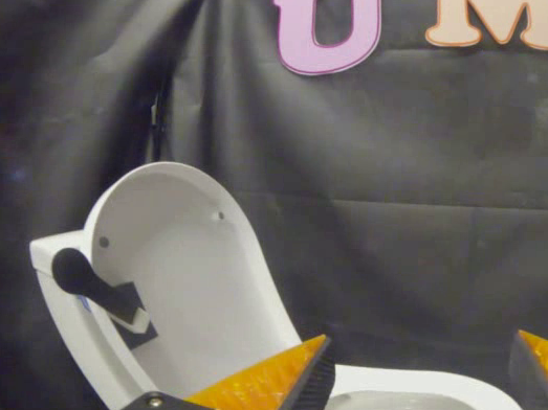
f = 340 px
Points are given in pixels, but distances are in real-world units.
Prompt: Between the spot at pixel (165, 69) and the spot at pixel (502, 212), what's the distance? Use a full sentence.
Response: The Euclidean distance from the spot at pixel (165, 69) to the spot at pixel (502, 212) measures 90.7 centimeters.

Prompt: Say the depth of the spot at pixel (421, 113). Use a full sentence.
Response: The spot at pixel (421, 113) is at a depth of 65.9 centimeters.

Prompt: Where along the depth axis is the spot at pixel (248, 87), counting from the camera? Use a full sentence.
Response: Along the camera's viewing axis, the spot at pixel (248, 87) is 86.5 centimeters out.

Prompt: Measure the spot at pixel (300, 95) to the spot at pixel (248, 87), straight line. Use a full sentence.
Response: A string stretched from the spot at pixel (300, 95) to the spot at pixel (248, 87) would measure 15.8 centimeters.

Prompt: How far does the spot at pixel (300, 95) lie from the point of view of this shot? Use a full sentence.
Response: The range from the camera to the spot at pixel (300, 95) is 79.9 centimeters.

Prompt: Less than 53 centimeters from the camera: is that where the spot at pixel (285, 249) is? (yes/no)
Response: no

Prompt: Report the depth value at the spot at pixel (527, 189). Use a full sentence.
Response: Along the camera's viewing axis, the spot at pixel (527, 189) is 55.4 centimeters out.

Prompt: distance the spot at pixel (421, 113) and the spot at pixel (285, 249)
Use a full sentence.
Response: The distance separating the spot at pixel (421, 113) and the spot at pixel (285, 249) is roughly 48.8 centimeters.

